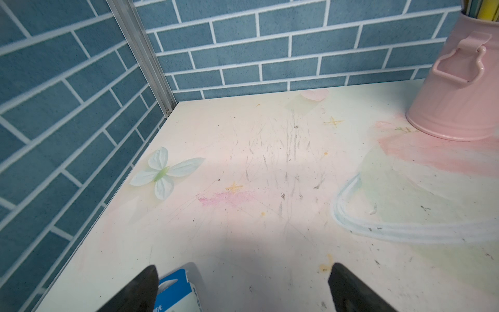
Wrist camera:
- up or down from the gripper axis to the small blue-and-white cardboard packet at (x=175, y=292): down
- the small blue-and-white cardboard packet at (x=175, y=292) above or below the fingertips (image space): below
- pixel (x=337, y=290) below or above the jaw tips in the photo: below
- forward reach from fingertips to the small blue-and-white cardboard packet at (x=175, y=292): 2.9 centimeters
